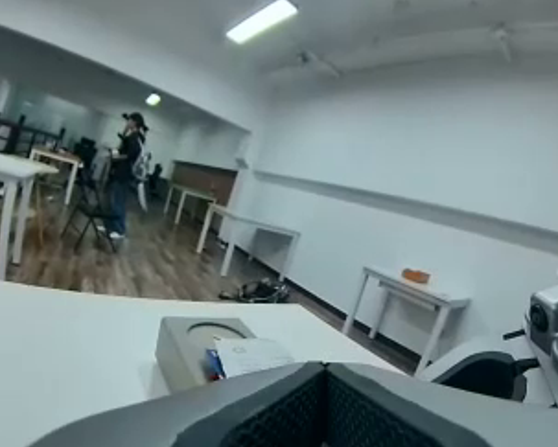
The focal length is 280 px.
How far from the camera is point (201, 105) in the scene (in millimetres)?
4124

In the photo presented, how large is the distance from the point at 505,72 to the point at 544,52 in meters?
0.430

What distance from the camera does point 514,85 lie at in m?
1.823

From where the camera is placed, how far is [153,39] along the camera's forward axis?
11.290 feet

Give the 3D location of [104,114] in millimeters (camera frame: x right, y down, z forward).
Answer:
(-3424, -2079, 4904)

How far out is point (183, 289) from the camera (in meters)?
2.444

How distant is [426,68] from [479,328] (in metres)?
2.683

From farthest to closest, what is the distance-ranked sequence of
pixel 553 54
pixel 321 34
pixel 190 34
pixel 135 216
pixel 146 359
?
pixel 135 216
pixel 190 34
pixel 321 34
pixel 553 54
pixel 146 359

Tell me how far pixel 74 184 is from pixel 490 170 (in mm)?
5611

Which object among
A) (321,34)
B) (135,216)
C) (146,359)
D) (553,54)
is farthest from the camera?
(135,216)

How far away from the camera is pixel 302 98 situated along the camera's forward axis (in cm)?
406.7

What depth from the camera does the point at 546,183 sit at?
1.570m

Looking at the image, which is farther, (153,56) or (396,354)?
(153,56)

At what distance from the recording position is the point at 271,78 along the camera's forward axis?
4.414 m

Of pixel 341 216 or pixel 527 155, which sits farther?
pixel 341 216

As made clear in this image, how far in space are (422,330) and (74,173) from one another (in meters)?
4.931

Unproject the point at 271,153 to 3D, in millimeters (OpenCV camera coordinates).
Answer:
(-129, -1111, 4383)

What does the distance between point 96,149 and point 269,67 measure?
3659 mm

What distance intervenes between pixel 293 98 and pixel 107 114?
11.895 feet

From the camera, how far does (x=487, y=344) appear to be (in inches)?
5.62

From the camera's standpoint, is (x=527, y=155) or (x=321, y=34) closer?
(x=527, y=155)

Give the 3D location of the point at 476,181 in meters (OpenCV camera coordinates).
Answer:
(1.678, -0.377, 2.025)

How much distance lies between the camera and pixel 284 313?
664 millimetres
